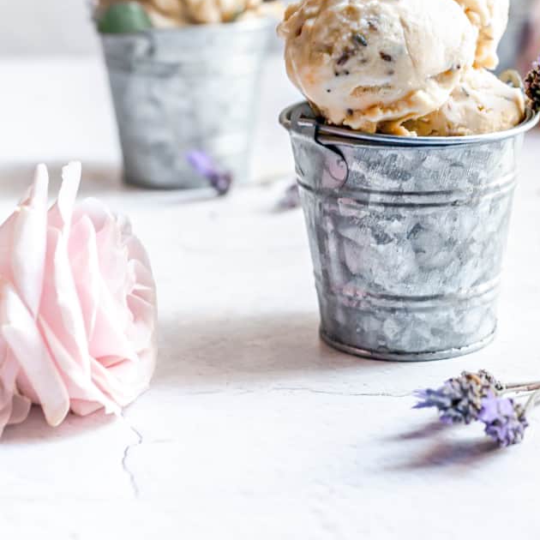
End to end, the metal rim of bucket at [377, 140] spans about 6.8 centimetres.
In the real scene, the vanilla ice cream scoop at [376, 47] and the lavender sprig at [459, 397] are separated by 9.7 centimetres, point to point.
The physical width of the galvanized metal bucket at [405, 235] comes out to 6.4 centimetres.
